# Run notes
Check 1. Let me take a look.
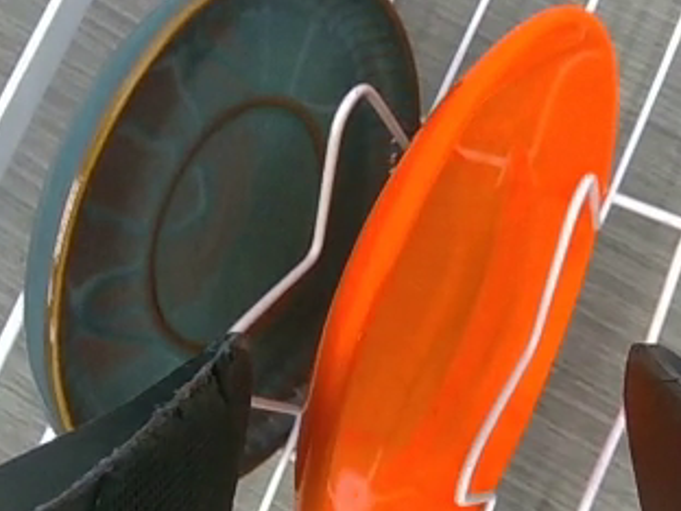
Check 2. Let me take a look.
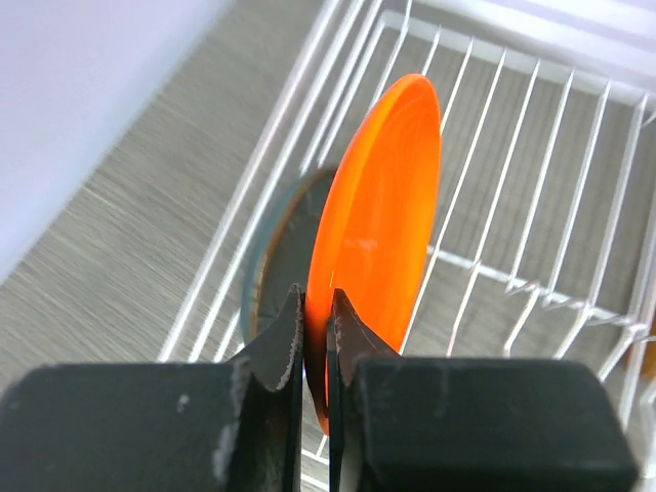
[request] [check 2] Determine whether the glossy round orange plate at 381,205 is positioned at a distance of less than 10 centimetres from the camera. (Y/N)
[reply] N
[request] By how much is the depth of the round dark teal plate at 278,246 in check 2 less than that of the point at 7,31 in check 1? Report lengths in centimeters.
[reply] 11.8
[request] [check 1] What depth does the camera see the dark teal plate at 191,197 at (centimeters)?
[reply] 20.0
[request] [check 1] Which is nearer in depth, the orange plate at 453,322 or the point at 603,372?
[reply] orange plate at 453,322
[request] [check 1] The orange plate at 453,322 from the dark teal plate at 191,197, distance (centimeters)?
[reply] 6.6
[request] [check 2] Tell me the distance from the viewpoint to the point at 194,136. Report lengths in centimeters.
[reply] 35.8
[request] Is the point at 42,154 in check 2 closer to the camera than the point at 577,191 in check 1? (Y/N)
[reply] N
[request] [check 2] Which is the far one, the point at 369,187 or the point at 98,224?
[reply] point at 98,224
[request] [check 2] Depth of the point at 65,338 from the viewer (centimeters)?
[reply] 32.1
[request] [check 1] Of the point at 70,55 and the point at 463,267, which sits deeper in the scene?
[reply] point at 70,55
